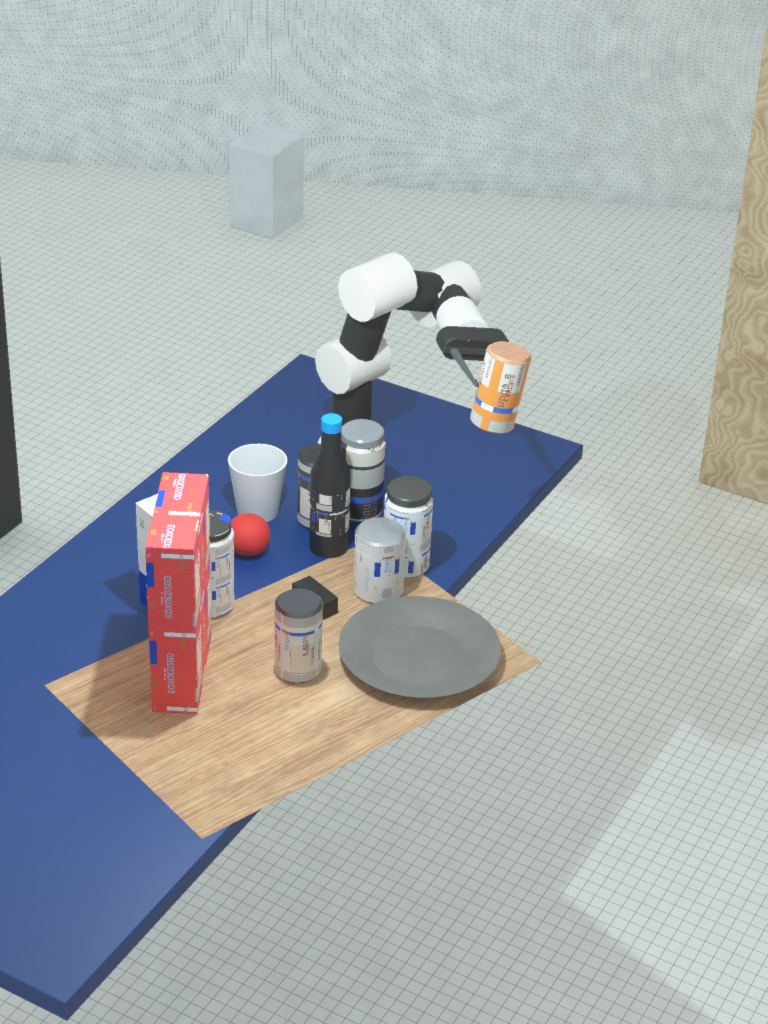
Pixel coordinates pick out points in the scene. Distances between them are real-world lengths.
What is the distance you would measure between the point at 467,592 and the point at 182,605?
1802 mm

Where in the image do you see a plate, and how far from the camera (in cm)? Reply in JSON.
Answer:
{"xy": [419, 646], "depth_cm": 285.2}

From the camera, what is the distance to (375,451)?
303.5 cm

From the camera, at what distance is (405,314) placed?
17.631 feet

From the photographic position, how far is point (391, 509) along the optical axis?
115.22 inches

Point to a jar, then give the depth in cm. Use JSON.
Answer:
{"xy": [413, 518], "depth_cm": 292.3}

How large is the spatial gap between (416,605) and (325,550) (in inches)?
7.50

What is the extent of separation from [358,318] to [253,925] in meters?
1.16

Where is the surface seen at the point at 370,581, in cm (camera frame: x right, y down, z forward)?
(-2.0, 10.2, 291.1)

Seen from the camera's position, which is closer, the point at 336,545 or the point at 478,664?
the point at 478,664

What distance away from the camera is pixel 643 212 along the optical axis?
19.477 feet

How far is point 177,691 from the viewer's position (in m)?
2.70

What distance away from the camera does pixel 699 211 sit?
19.539 feet

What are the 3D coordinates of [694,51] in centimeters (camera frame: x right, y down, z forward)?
(88.7, -131.5, 569.0)

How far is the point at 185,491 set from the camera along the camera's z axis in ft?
8.75

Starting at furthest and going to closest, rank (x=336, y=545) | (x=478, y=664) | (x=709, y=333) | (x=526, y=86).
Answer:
(x=526, y=86), (x=709, y=333), (x=336, y=545), (x=478, y=664)

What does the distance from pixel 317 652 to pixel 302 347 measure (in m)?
2.53

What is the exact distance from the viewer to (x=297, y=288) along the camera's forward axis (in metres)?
5.47

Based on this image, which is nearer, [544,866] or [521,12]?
[544,866]
